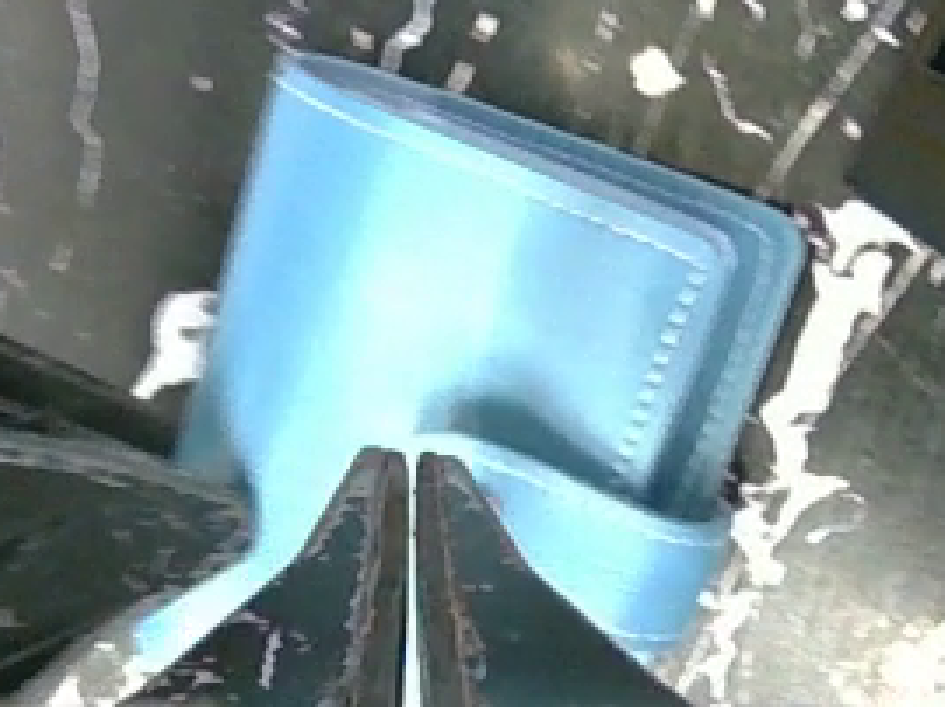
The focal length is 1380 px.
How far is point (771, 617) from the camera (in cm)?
19.9
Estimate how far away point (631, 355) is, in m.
0.184
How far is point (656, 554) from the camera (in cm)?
18.8
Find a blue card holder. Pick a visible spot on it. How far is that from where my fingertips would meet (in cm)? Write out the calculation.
Where the fingertips would meet: pixel (414, 495), depth: about 14.9 cm
Blue card holder: pixel (481, 285), depth: about 18.9 cm
Forward = object depth - fingertip depth = 18.9 - 14.9 = 4.0 cm
Right of the fingertips: about 0.9 cm
Down from the fingertips: about -2.4 cm
Distance = sqrt(forward^2 + right^2 + down^2) = sqrt(4.0^2 + 0.9^2 + (-2.4)^2) = 4.8 cm
